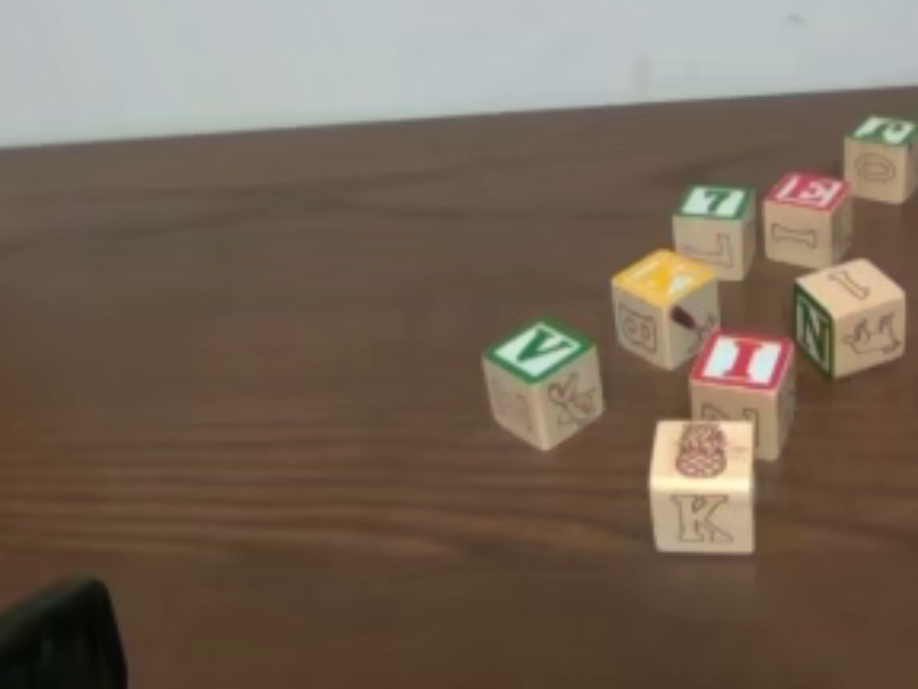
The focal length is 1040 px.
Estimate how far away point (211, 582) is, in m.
0.329
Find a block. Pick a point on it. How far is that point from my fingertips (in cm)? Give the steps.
Where the fingertips would meet: at (599, 639), depth ≈ 9.5 cm
Block: at (699, 448), depth ≈ 31.4 cm
Forward = object depth - fingertip depth = 31.4 - 9.5 = 21.9 cm
Right of the fingertips ≈ 2.8 cm
Down from the fingertips ≈ 1.9 cm
Distance = √(forward² + right² + down²) = √(21.9² + 2.8² + 1.9²) = 22.2 cm
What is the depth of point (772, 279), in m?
0.444
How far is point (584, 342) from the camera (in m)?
0.365
